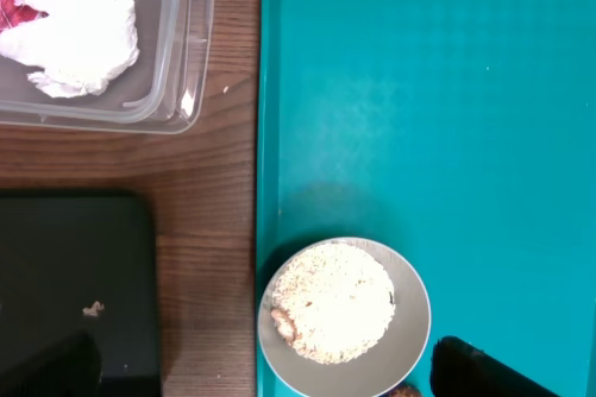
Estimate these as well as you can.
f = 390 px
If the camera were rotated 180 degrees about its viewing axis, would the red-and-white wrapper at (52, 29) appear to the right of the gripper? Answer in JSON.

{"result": "yes"}

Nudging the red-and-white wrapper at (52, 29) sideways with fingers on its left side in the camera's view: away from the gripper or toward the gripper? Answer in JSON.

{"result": "toward the gripper"}

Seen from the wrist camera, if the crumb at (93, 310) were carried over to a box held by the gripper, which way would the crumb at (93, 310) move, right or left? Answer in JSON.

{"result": "right"}

